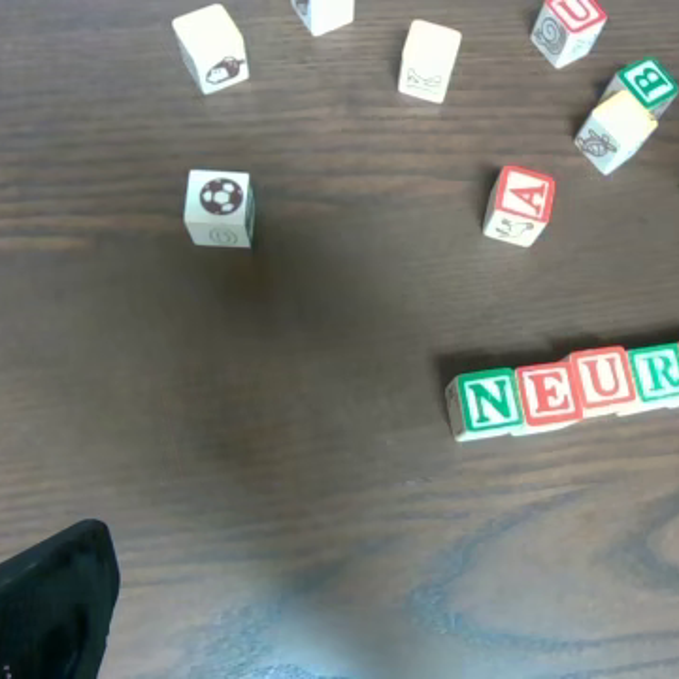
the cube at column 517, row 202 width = 3 cm
